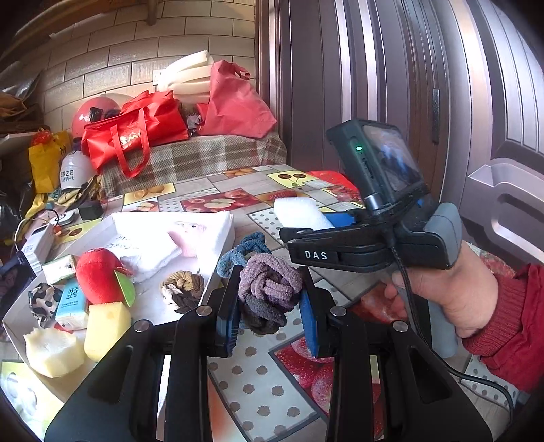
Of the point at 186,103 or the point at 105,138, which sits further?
the point at 186,103

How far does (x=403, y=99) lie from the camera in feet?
1.579

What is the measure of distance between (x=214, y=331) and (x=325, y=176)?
85.5 cm

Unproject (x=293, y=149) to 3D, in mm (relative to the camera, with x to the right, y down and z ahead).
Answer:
(103, -308, 840)

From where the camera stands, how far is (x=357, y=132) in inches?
4.37

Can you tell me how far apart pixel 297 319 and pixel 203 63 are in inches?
33.98

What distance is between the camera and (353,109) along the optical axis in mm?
700

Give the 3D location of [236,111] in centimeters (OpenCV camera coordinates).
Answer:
(-11.9, -40.6, 67.9)

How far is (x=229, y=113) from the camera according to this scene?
67.7cm

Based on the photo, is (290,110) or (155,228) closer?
(155,228)

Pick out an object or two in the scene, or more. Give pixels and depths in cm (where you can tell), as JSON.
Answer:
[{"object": "brown door", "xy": [391, 68], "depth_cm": 47.0}, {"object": "yellow sponge", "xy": [107, 328], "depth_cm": 12.2}, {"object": "white box", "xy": [212, 253], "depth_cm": 21.3}, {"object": "red helmet", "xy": [92, 114]}, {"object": "red plush apple", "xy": [97, 275], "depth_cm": 14.4}]

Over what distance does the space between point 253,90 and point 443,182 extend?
72.9 cm

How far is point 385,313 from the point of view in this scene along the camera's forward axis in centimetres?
17.8

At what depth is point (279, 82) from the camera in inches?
30.60

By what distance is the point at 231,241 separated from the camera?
11.20 inches

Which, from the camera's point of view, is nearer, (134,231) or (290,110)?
(134,231)

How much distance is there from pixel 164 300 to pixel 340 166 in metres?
0.847

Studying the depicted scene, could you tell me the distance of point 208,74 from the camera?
0.638 meters
